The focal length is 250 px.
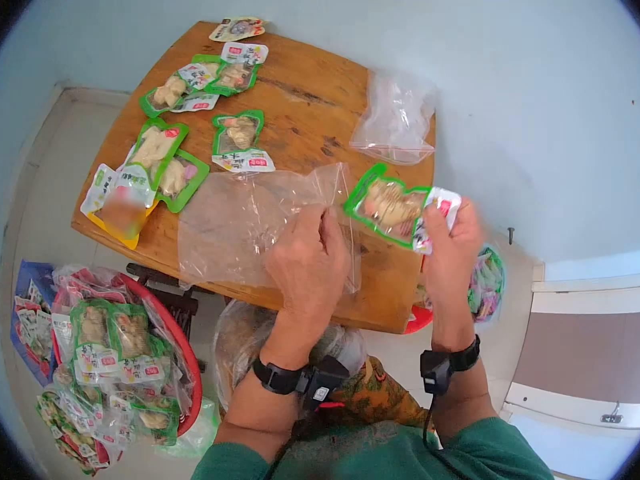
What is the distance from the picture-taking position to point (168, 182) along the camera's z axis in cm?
28.0

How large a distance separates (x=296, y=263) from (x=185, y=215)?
0.181 metres

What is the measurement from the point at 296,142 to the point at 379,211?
0.569 ft

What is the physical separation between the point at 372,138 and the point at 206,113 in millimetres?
268

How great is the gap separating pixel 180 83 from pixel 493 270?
1.211m

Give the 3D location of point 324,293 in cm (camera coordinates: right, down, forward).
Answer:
(0.4, 5.2, 23.8)

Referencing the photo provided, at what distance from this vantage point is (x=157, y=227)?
285 mm

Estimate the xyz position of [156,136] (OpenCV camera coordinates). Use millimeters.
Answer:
(-238, -148, 274)

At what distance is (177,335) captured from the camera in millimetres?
347

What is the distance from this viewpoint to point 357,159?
0.373 metres

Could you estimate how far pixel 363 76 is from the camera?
15.86 inches

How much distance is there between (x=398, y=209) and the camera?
0.262 m

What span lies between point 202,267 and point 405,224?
0.850 feet

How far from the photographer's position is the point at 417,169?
414 millimetres

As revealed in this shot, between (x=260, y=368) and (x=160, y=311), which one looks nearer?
(x=260, y=368)

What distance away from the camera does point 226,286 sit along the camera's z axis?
0.973ft

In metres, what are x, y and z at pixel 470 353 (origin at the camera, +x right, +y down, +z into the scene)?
(0.200, 0.153, 0.258)

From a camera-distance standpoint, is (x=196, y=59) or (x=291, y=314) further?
(x=196, y=59)

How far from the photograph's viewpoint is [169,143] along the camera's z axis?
280 mm

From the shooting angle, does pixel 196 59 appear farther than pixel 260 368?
Yes

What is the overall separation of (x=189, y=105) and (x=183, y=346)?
1.288ft
